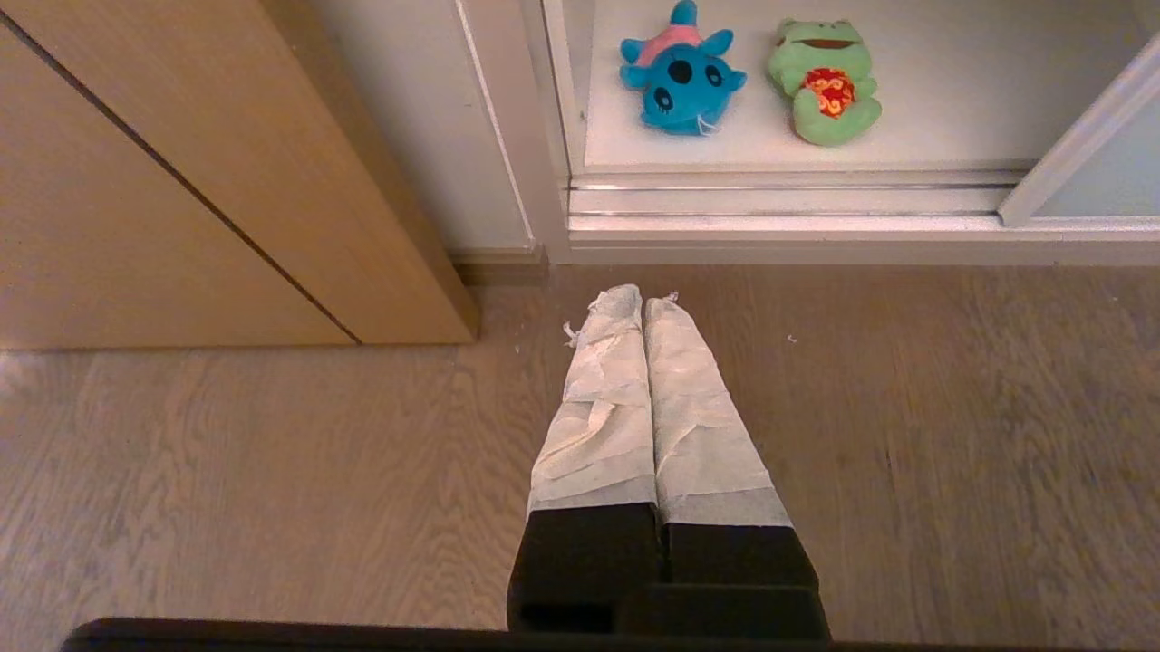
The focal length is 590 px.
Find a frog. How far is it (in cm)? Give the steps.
Location: (819, 62)
Endpoints: (788, 95), (869, 56)
Size in the image = √((869 − 788)² + (95 − 56)²) = 90 px
Real size ≈ 11.6 cm
Distance = focal length × real size / size in the image = 590 × 11.6 / 90 = 76.0 cm
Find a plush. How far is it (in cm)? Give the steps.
Location: (678, 69)
Endpoints: (643, 104), (732, 41)
Size in the image = √((732 − 643)² + (104 − 41)²) = 109 px
Real size ≈ 15.5 cm
Distance = focal length × real size / size in the image = 590 × 15.5 / 109 = 83.9 cm
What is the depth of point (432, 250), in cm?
63.1
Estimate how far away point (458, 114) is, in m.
0.58
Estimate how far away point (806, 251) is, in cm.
81.4
